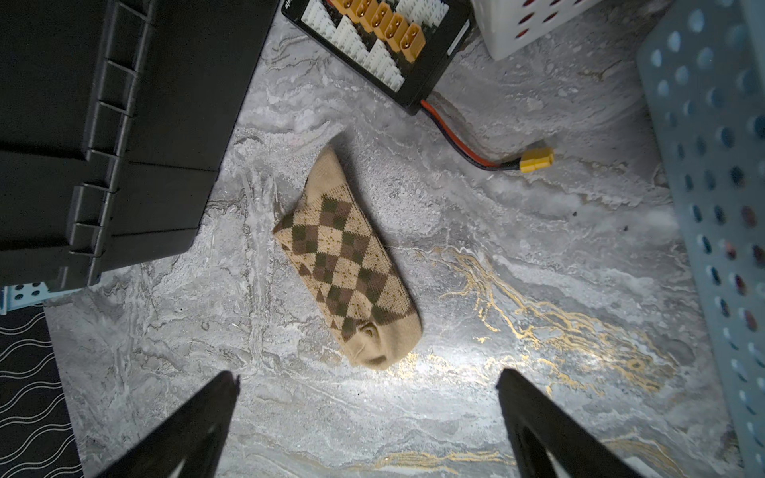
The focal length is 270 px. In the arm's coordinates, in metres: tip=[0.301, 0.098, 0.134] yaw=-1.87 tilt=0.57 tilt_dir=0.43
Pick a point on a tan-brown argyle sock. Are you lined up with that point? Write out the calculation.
Tan-brown argyle sock: at (325, 236)
Spot straight below the gripper: (435, 295)
Gap right in the picture: about -0.094 m
Gap up in the picture: about 0.042 m
Picture right, in the arm's axes = (cos(yaw), sin(yaw)) = (cos(-1.87), sin(-1.87)) = (-0.295, -0.956)
Picture up, in the arm's axes = (-sin(yaw), cos(yaw)) = (0.956, -0.295)
Move = gap right * picture right + gap up * picture up = -0.094 * (-0.295, -0.956) + 0.042 * (0.956, -0.295) = (0.068, 0.077) m
Target = tip + move = (0.301, 0.098) + (0.068, 0.077) = (0.369, 0.175) m
Length of the move = sqrt(0.068^2 + 0.077^2) = 0.103 m
Lined up (within 0.02 m)? 0.103 >= 0.02, so no
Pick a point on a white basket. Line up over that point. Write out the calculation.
White basket: at (514, 22)
Spot straight below the gripper: (435, 295)
Gap right in the picture: about 0.047 m
Gap up in the picture: about 0.150 m
Picture right, in the arm's axes = (cos(yaw), sin(yaw)) = (cos(-1.87), sin(-1.87)) = (-0.295, -0.956)
Picture up, in the arm's axes = (-sin(yaw), cos(yaw)) = (0.956, -0.295)
Move = gap right * picture right + gap up * picture up = 0.047 * (-0.295, -0.956) + 0.150 * (0.956, -0.295) = (0.130, -0.089) m
Target = tip + move = (0.301, 0.098) + (0.130, -0.089) = (0.431, 0.009) m
Length of the move = sqrt(0.130^2 + (-0.089)^2) = 0.158 m
Lined up to begin with (within 0.02 m)? 0.158 >= 0.02, so no
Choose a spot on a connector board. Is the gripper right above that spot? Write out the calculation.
Connector board: at (397, 38)
Spot straight below the gripper: (435, 295)
Gap right in the picture: about -0.024 m
Gap up in the picture: about 0.172 m
Picture right, in the arm's axes = (cos(yaw), sin(yaw)) = (cos(-1.87), sin(-1.87)) = (-0.295, -0.956)
Picture up, in the arm's axes = (-sin(yaw), cos(yaw)) = (0.956, -0.295)
Move = gap right * picture right + gap up * picture up = -0.024 * (-0.295, -0.956) + 0.172 * (0.956, -0.295) = (0.172, -0.028) m
Target = tip + move = (0.301, 0.098) + (0.172, -0.028) = (0.473, 0.070) m
Length of the move = sqrt(0.172^2 + (-0.028)^2) = 0.174 m
Lined up (within 0.02 m)? 0.174 >= 0.02, so no
